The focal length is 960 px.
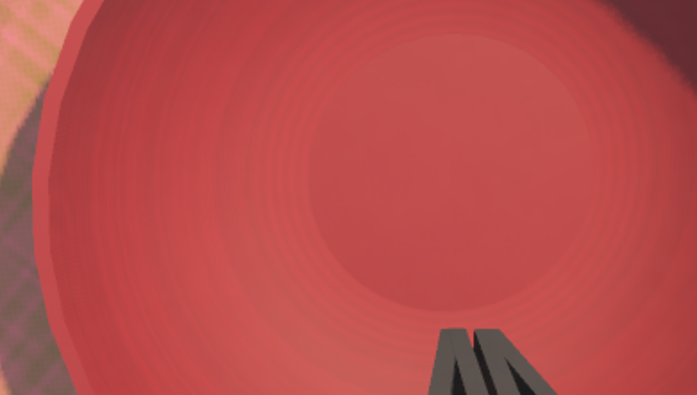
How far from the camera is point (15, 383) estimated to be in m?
0.241

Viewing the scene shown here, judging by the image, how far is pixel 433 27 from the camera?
0.217 meters

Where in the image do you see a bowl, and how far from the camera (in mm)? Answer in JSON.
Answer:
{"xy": [481, 149], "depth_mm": 225}

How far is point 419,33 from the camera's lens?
0.217 meters

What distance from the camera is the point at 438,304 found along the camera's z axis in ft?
0.768

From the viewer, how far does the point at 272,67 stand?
21.5cm

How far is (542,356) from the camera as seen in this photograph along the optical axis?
234 millimetres
